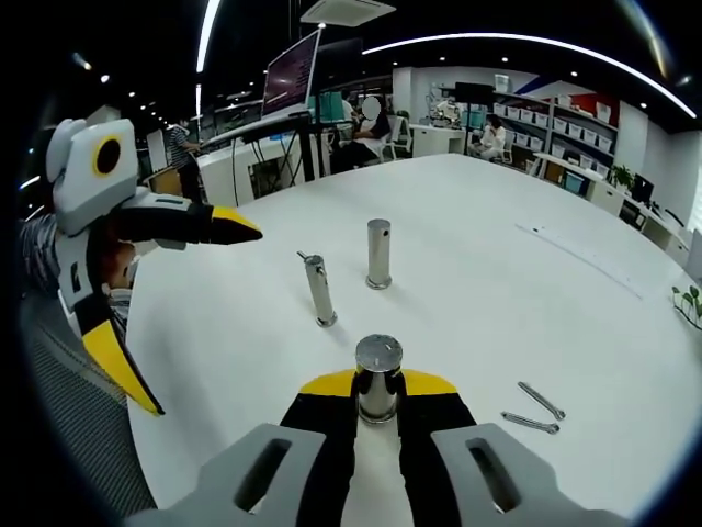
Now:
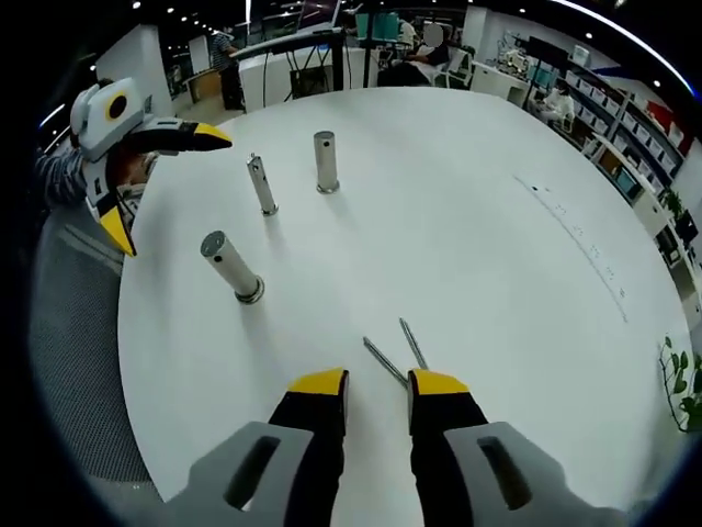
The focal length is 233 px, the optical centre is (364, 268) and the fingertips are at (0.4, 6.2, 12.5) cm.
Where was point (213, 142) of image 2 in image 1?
[237, 231]
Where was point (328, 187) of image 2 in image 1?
[381, 282]
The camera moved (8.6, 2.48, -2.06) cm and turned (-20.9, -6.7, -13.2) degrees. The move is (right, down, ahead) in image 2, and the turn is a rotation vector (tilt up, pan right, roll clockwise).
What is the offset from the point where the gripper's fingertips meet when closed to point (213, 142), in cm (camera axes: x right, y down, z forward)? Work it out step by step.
Same point in image 1: (237, 231)
Lens distortion: too large to triangulate
Depth: about 17.7 cm
Right of the camera: about -15.7 cm
Down from the camera: about -13.1 cm
From the fingertips = (right, down, depth) - fingertips = (-15.7, -13.1, 17.7) - (0.4, 6.2, 12.5) = (-16.1, -19.3, 5.2) cm
Would closing now pinch that exact spot? no
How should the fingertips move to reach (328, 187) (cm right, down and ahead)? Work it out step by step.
Same point in image 1: (381, 282)
Lens distortion: small
Without the rotation = (381, 282) rotated by (20.9, 6.7, 13.2) degrees = (417, 202)
Shift in x = 417 - 328 = 89 px
Pixels from centre = 417 - 364 = 53 px
Depth = (focal length * move right - pixels from centre * move ahead) / shift = (233 * 8.6 - 53 * (-2.06)) / 89 = (2003.8 - (-109.18)) / 89 = 2112.98 / 89 = 23.7 cm
Right of the camera: about -3.9 cm
Down from the camera: about -8.7 cm
From the fingertips = (right, down, depth) - fingertips = (-3.9, -8.7, 23.7) - (0.4, 6.2, 12.5) = (-4.3, -14.9, 11.2) cm
Would closing now pinch that exact spot? no
